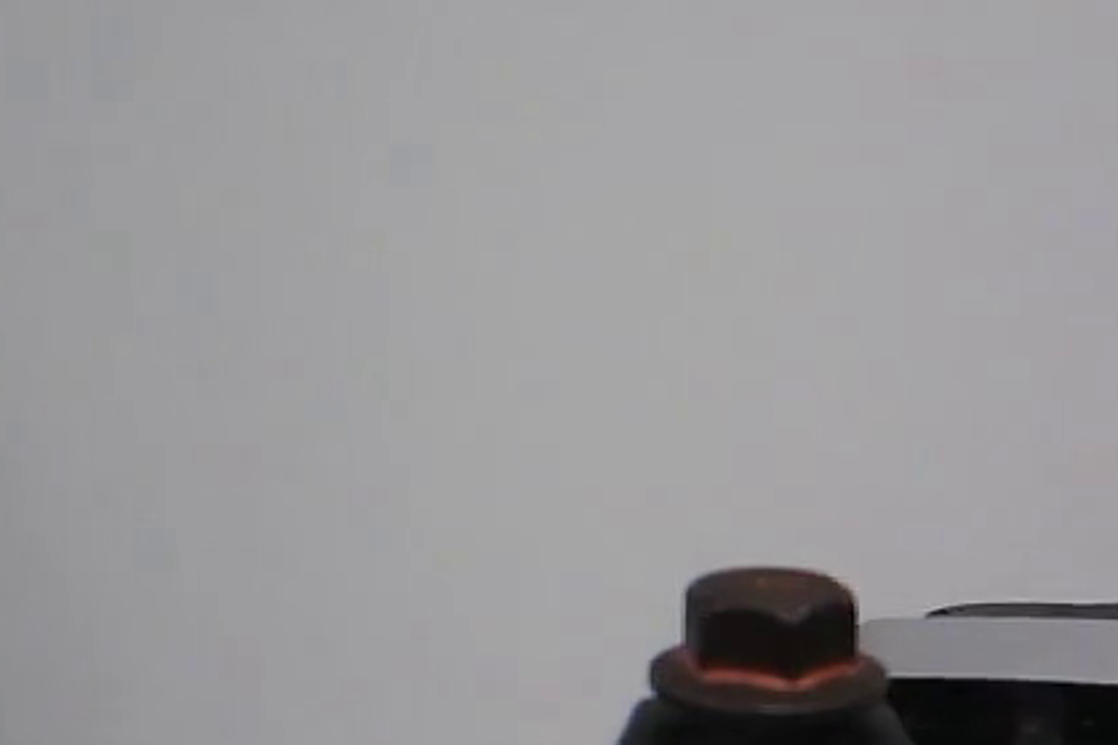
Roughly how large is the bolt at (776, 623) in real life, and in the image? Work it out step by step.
True size: about 1.4 cm
Opposite edges: (684, 623), (855, 623)
Size in the image = 855 - 684 = 171 px
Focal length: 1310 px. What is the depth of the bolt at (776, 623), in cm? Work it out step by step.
Distance = focal length * true size / size in the image = 1310 * 1.4 / 171 = 10.7 cm
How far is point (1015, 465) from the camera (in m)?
0.682
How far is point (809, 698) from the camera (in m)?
0.103
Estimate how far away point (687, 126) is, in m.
0.682
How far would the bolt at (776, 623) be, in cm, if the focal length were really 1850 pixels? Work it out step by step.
Distance = focal length * true size / size in the image = 1850 * 1.4 / 171 = 15.1 cm
